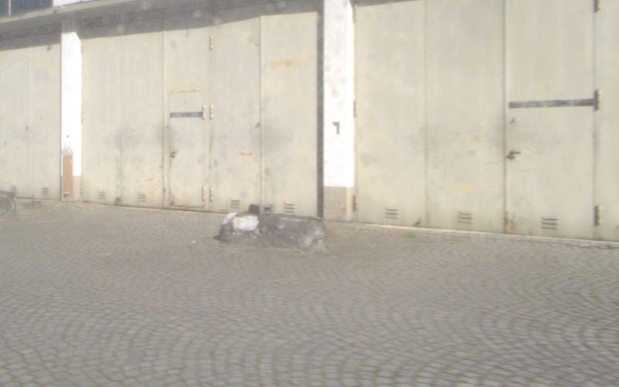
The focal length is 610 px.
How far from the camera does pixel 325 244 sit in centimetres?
767

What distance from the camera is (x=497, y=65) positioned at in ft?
29.0

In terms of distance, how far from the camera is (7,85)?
13184 mm

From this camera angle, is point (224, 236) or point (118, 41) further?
point (118, 41)

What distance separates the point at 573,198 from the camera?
8.61 metres

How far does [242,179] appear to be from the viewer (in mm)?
10689

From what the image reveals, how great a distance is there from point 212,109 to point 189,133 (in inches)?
25.7

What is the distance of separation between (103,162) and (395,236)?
6264mm

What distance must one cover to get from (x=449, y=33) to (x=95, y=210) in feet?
23.6

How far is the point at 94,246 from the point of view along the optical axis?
7.89 meters

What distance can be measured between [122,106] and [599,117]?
26.9 feet

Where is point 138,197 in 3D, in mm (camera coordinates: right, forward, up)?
(-3384, 11746, -92)

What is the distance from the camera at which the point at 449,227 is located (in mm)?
9292

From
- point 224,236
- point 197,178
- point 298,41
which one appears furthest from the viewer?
point 197,178

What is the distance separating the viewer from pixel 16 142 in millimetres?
13174

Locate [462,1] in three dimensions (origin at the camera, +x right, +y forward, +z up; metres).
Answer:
(2.16, 8.94, 2.65)

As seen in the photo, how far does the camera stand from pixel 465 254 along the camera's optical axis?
7762 millimetres

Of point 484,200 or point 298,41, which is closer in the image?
point 484,200

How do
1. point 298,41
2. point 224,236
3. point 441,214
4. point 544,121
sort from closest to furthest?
point 224,236, point 544,121, point 441,214, point 298,41

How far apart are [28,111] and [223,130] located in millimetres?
5215

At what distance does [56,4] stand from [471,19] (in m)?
8.47

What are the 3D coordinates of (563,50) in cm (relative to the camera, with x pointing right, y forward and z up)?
(331, 848, 183)

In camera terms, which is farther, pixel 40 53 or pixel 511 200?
pixel 40 53
